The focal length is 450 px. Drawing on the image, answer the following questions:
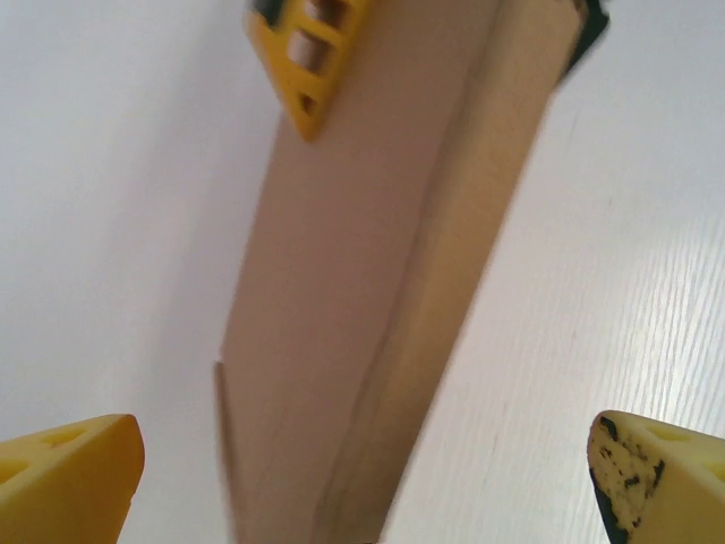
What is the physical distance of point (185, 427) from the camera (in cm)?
24.8

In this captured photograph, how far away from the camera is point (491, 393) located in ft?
0.769

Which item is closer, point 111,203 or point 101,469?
point 101,469

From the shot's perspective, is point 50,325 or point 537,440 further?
point 50,325

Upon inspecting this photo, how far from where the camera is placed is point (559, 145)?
0.846 feet

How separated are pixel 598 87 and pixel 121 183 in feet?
0.986

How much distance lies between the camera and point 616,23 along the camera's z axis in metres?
0.269

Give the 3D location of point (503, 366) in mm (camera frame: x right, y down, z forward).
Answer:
(77, 50, 237)

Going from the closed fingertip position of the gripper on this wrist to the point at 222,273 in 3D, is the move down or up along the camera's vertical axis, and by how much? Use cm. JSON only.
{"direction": "up", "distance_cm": 3.4}

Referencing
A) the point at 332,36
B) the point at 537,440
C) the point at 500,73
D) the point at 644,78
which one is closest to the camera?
the point at 500,73

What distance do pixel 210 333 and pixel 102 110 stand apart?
0.173 metres

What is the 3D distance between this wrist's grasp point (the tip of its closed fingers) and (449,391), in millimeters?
154

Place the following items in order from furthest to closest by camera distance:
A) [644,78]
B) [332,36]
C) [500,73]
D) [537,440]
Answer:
[644,78] > [537,440] > [332,36] > [500,73]

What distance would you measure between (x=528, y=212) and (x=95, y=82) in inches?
11.72

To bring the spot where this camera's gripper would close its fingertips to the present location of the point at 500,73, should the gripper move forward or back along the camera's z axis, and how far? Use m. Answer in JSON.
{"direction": "back", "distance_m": 0.029}

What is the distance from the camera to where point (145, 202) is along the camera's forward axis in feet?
0.916

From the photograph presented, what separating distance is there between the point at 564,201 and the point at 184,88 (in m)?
0.250

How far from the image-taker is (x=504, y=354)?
0.238 metres

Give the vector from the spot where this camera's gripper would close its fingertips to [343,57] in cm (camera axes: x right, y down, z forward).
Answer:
(-0.6, -9.3, 2.7)

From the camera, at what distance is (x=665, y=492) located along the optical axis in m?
0.072

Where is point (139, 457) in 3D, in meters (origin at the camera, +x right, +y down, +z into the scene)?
(-0.048, 0.040, 0.096)

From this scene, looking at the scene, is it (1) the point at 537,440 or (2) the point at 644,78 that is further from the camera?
(2) the point at 644,78

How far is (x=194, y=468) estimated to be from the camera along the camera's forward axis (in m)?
0.243

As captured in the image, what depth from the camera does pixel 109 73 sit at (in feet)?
0.991

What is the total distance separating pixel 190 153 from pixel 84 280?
0.337 feet

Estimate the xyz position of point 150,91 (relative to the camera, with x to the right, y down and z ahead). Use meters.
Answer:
(-0.140, -0.121, 0.295)

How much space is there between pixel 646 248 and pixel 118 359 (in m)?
0.306
